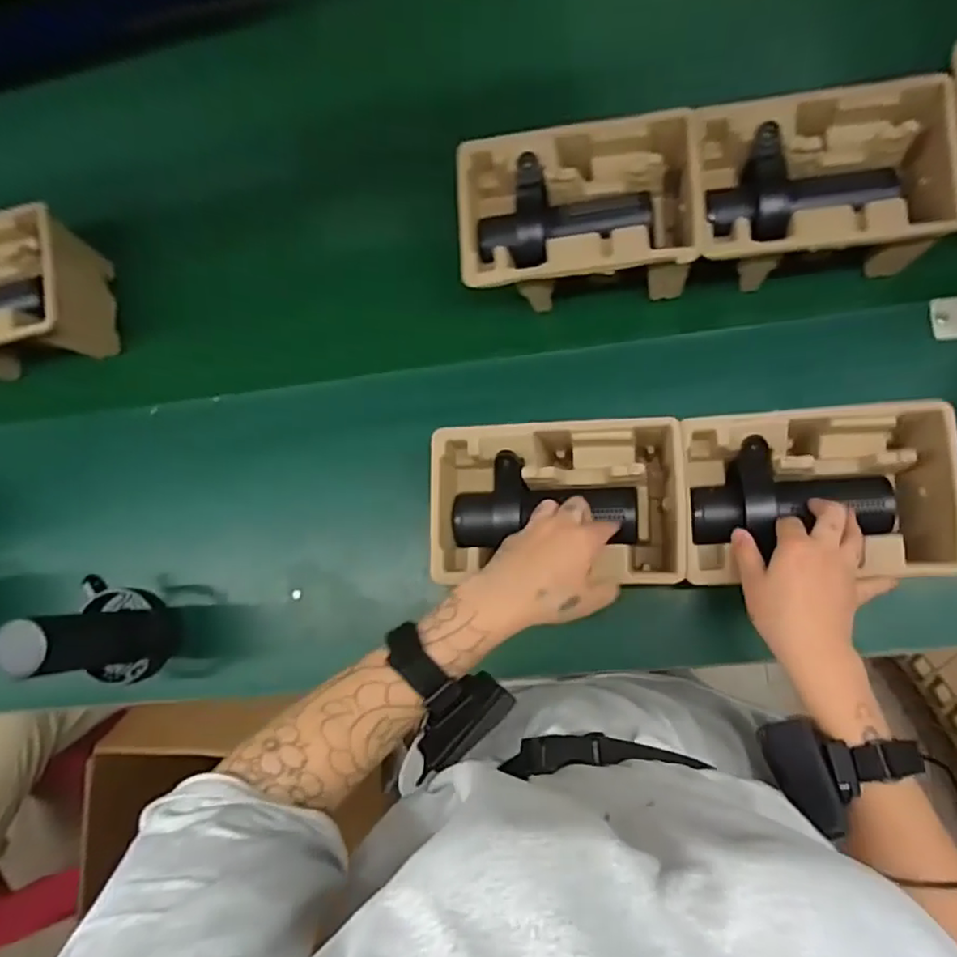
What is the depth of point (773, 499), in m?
0.52
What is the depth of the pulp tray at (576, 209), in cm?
62.5
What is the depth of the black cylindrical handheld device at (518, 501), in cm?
56.7
